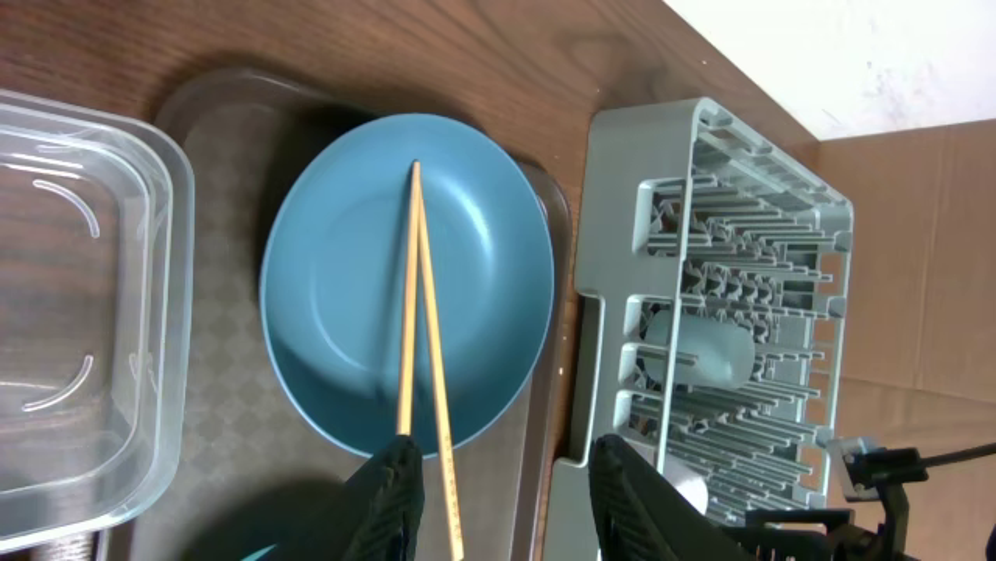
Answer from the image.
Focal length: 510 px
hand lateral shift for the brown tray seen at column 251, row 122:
0.13 metres to the left.
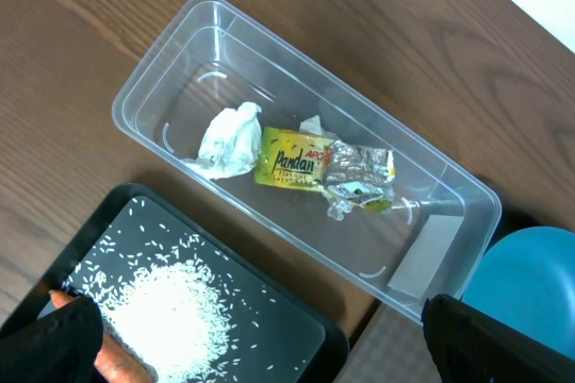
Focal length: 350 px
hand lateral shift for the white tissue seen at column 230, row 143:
0.03 metres to the left.
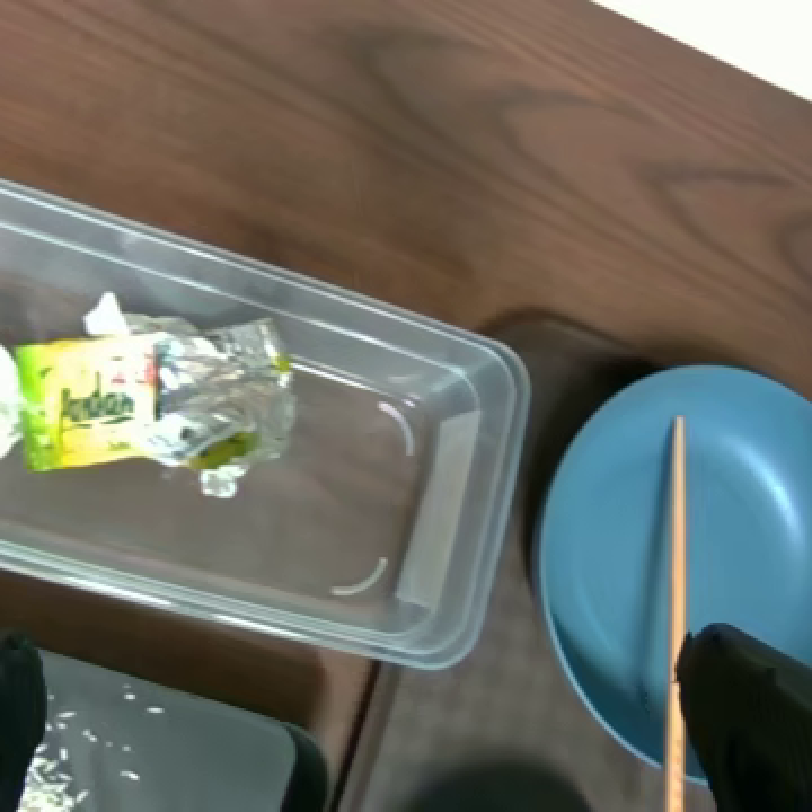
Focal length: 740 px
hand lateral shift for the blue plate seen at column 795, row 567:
0.25 metres to the right.
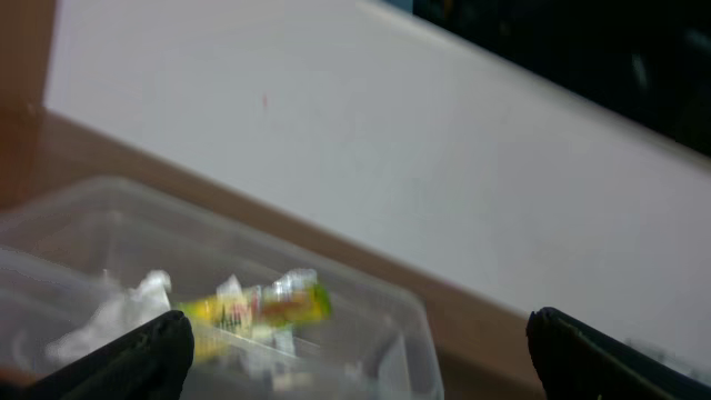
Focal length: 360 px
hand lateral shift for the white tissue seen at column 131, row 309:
0.14 metres to the left.
